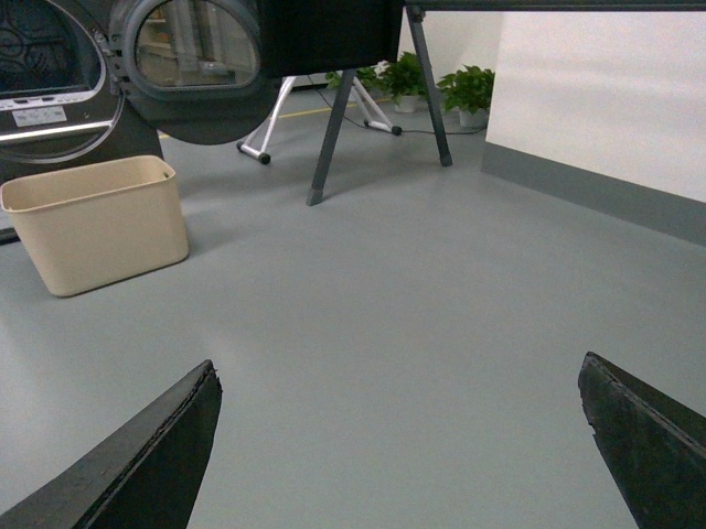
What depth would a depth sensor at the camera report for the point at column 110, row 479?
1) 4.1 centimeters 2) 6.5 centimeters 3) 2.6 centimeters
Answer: 2)
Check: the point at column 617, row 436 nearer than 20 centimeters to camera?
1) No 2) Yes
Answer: 2)
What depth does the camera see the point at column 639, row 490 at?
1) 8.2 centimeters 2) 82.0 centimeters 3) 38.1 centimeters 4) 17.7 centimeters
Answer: 1)
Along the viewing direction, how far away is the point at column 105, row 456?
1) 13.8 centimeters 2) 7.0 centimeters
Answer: 2)
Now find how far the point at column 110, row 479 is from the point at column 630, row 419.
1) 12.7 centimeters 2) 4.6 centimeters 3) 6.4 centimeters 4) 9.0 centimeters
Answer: 4)
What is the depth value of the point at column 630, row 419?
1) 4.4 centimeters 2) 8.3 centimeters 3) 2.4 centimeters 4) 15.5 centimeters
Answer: 2)
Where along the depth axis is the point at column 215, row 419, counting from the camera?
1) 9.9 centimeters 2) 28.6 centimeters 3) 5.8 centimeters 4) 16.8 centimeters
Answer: 1)
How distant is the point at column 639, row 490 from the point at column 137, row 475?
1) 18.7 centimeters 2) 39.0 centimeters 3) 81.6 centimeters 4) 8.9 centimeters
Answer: 4)
